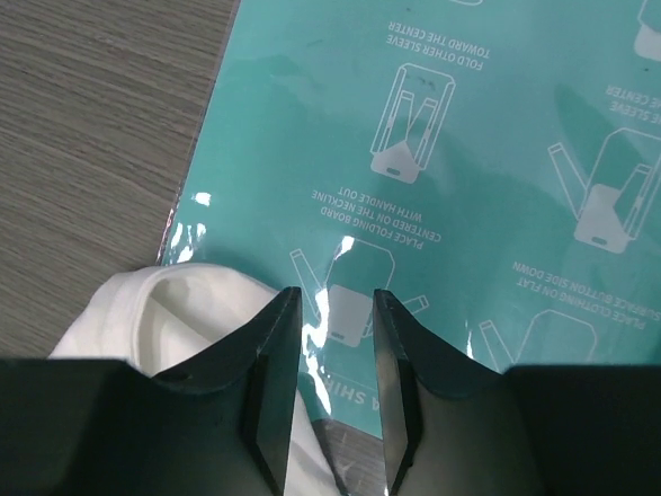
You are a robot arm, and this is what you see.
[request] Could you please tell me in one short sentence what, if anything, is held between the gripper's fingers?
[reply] Nothing appears to be held between the gripper's fingers.
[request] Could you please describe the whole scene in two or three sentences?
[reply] A glossy teal sheet printed with white clothes-folding diagrams and instructions lies on a grey-brown wood-grain surface, with its text appearing upside down. Some white fabric is at the lower left. Two dark gripper fingers reach into view from the bottom of the picture.
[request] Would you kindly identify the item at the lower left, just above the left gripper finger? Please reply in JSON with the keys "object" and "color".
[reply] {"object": "fabric", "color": "white"}
[request] Which one's nearer, point (166, 343) or point (539, 139)?
[reply] point (539, 139)
